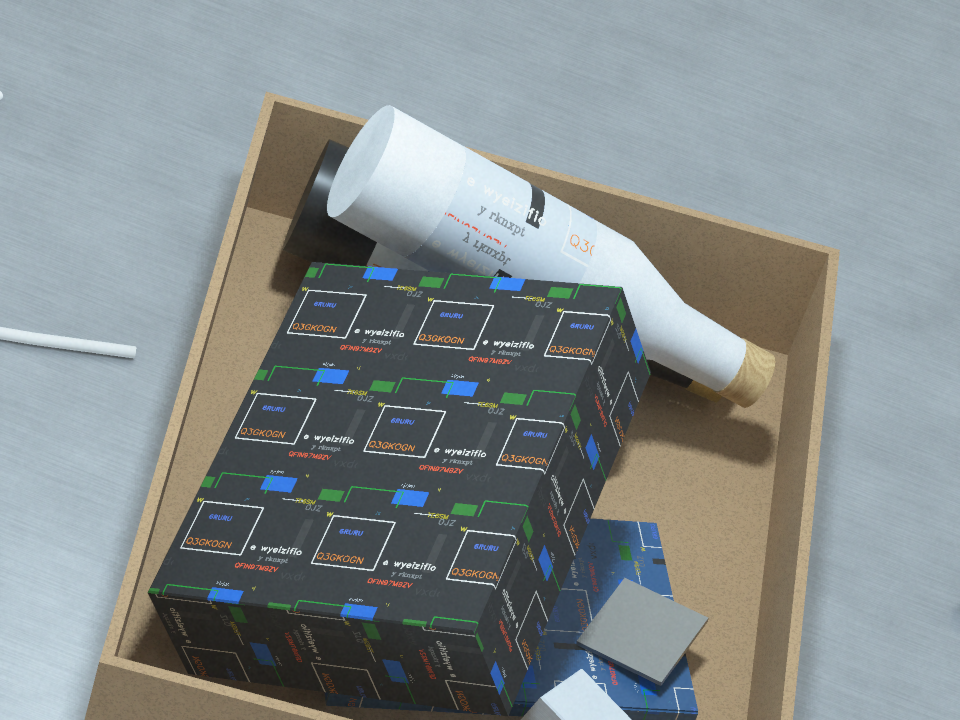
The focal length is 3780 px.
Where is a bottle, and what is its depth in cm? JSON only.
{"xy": [523, 239], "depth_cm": 178.6}
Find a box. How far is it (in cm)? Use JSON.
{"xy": [404, 486], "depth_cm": 166.2}
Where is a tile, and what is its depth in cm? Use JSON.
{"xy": [642, 631], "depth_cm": 176.0}
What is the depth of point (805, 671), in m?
1.797
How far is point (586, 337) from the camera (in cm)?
169.6
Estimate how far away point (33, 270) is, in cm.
187.1
